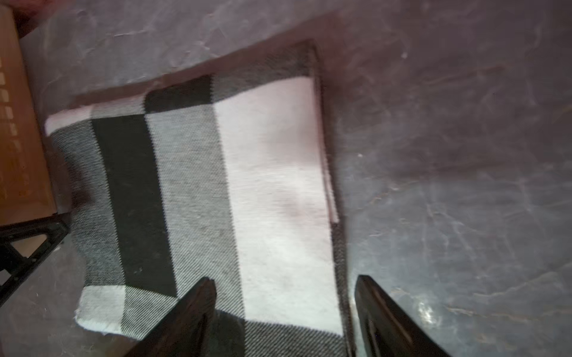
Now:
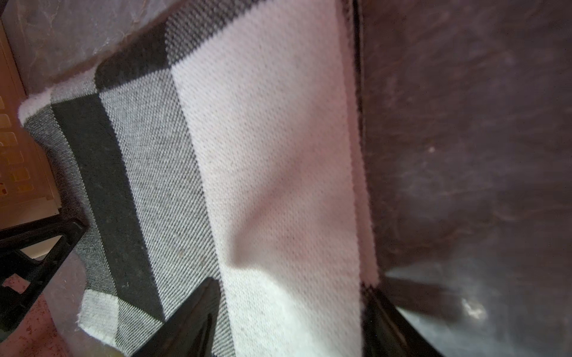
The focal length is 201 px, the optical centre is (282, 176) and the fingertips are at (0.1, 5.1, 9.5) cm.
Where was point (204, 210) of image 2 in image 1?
[226, 195]
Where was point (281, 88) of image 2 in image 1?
[284, 120]
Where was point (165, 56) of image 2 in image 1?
[210, 96]
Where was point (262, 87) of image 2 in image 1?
[274, 119]
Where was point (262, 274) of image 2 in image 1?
[265, 234]
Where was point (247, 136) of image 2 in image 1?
[261, 146]
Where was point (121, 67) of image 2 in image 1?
[172, 99]
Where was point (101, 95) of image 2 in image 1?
[146, 116]
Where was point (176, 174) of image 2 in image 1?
[205, 171]
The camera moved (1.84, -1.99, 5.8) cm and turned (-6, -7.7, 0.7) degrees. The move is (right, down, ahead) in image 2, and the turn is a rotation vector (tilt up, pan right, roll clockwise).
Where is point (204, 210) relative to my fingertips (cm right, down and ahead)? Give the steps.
Match in image 1: (226, 195)
Lens distortion: small
With the camera's turn undone = (226, 195) rotated by (6, 7.7, -0.7) degrees = (255, 174)
Parallax in x = 255 - 204 = 51 px
Pixels from centre = 255 - 282 = -27 px
Depth = (focal length * move right - pixels from centre * move ahead) / parallax = (201 * 1.84 - (-27) * 5.8) / 51 = (369.84 - (-156.6)) / 51 = 526.44 / 51 = 10.3 cm
Right of the camera = (x - centre x) * depth / focal length = (204 - 282) * 10.3 / 201 = -4.0 cm
Down from the camera = (y - centre y) * depth / focal length = (210 - 176) * 10.3 / 201 = 1.7 cm
Offset = (right, down, depth) - fingertips = (-4.0, 1.7, 10.3) - (0.1, 5.1, 9.5) = (-4.1, -3.4, 0.8) cm
If I closed now, would that point be between the fingertips? no
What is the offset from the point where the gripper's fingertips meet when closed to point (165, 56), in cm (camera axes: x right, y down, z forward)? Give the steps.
Match in image 1: (210, 96)
Lens distortion: small
With the camera's turn undone = (210, 96) rotated by (6, 7.7, -0.7) degrees = (236, 75)
Parallax in x = 236 - 165 = 71 px
Pixels from centre = 236 - 282 = -46 px
Depth = (focal length * move right - pixels from centre * move ahead) / parallax = (201 * 1.84 - (-46) * 5.8) / 71 = (369.84 - (-266.8)) / 71 = 636.64 / 71 = 9.0 cm
Right of the camera: about -5.3 cm
Down from the camera: about -5.0 cm
Offset = (right, down, depth) - fingertips = (-5.3, -5.0, 9.0) - (0.1, 5.1, 9.5) = (-5.4, -10.1, -0.5) cm
If I closed now, would that point be between the fingertips? no
